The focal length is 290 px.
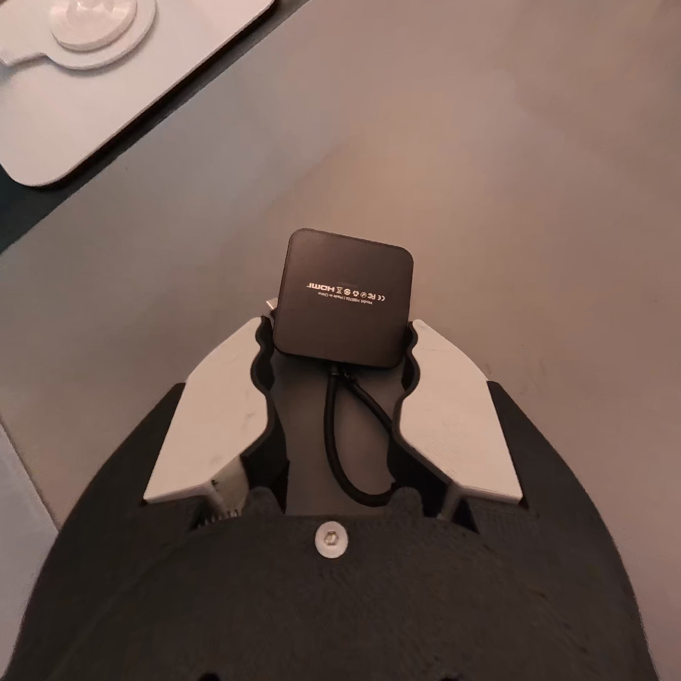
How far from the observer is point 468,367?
0.095 meters

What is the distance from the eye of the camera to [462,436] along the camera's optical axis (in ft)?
0.237

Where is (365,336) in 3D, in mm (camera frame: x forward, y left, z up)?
(128, -11, 2)

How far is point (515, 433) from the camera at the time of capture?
7.3 cm

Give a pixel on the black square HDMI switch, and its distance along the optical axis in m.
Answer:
(342, 296), 0.128 m

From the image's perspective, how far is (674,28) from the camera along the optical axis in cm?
16.2

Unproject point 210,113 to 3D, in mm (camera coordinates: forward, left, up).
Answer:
(184, 84, 146)

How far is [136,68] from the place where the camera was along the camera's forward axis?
19.1 centimetres

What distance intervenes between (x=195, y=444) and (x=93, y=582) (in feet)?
0.091

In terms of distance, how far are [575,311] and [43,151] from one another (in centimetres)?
32.9

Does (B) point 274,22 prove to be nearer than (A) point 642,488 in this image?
No

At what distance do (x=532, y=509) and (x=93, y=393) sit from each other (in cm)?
19.9

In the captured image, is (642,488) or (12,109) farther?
(12,109)

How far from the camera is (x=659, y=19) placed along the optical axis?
16.4 centimetres

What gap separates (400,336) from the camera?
0.130 m

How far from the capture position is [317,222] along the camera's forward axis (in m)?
0.162

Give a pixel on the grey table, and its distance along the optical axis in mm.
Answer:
[479,166], 159 mm

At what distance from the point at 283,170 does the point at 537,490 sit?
189mm

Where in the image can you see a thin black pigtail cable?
(330, 435)
